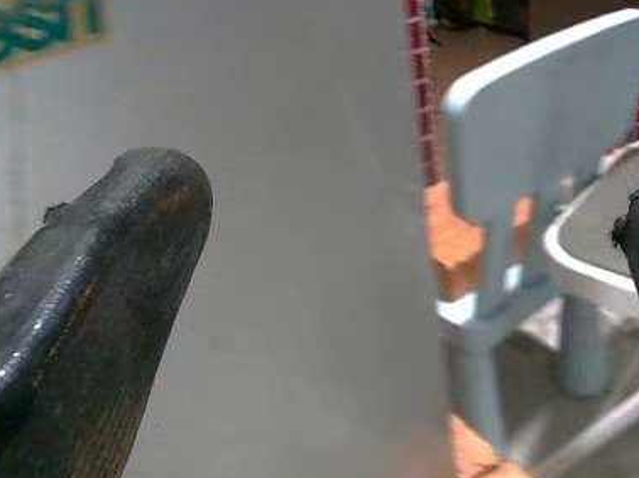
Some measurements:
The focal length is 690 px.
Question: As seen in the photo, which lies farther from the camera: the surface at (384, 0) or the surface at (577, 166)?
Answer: the surface at (577, 166)

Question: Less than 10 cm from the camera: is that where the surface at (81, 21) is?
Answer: no

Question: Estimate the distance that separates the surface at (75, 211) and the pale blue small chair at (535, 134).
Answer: about 72.5 cm

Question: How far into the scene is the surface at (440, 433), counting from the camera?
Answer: about 70.2 cm

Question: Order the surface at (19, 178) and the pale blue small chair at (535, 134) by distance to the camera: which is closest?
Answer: the surface at (19, 178)

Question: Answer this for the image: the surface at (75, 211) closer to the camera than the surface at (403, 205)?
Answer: yes

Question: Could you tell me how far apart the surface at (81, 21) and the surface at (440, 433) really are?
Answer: about 53.3 cm

